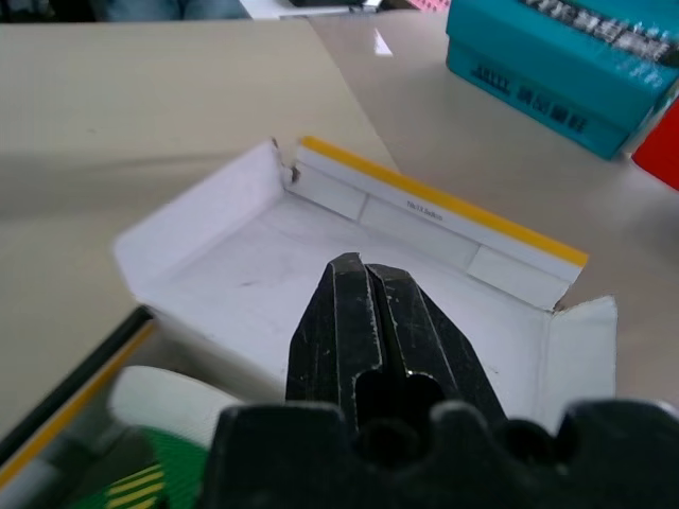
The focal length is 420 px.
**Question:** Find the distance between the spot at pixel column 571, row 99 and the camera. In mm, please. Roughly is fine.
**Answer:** 391

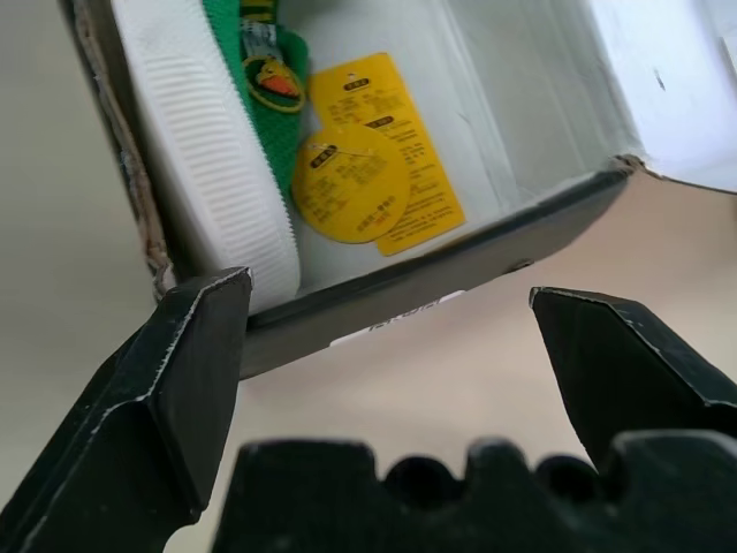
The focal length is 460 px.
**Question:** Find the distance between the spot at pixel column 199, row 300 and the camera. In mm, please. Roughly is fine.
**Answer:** 73

